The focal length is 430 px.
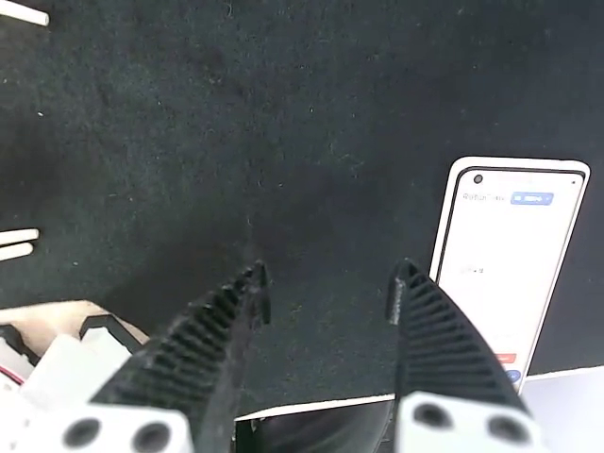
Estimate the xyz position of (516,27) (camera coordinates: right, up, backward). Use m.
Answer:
(0.109, 0.096, -0.212)

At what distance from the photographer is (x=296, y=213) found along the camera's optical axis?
236 millimetres

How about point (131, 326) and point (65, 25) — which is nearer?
point (65, 25)

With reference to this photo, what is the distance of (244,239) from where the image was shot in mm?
238

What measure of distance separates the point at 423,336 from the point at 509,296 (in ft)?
0.67

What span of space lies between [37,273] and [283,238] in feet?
0.44

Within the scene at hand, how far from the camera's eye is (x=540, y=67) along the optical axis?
22.1 cm

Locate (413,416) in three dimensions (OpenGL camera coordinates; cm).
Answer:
(2.1, -3.4, -7.6)

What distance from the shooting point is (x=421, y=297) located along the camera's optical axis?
11.3 centimetres

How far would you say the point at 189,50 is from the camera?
198 millimetres

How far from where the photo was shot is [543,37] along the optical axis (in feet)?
0.71

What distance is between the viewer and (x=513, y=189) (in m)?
0.24

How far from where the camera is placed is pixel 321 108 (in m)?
0.21

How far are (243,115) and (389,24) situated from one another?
82mm

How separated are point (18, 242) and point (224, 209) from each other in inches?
4.19

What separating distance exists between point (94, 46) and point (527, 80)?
21.2cm

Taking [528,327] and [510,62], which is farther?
[528,327]

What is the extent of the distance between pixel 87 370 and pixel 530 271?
0.26m

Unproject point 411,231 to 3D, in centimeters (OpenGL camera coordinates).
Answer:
(6.7, -0.6, -24.8)

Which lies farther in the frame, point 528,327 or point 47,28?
point 528,327

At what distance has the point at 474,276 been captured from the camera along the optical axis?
0.869 feet
